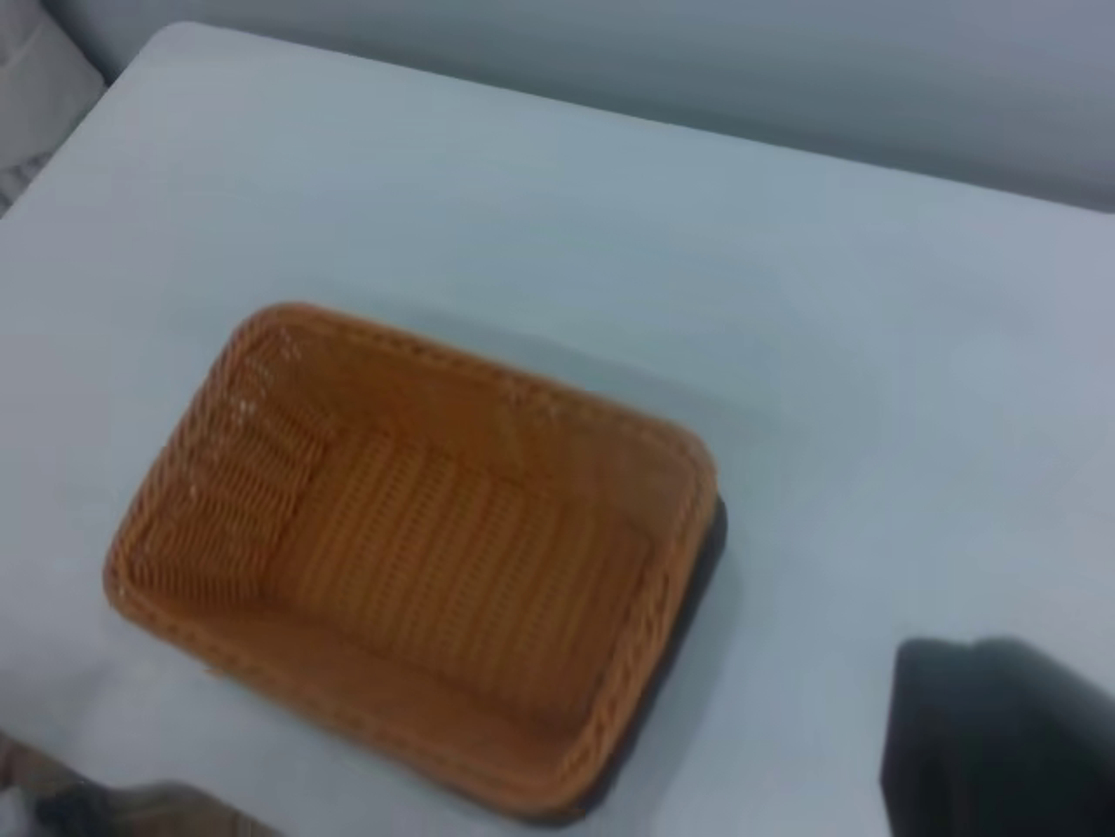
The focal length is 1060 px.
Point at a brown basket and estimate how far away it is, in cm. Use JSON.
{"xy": [420, 539], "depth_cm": 62.9}
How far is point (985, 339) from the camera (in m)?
0.68
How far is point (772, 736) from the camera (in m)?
0.58
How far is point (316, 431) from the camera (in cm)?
66.8
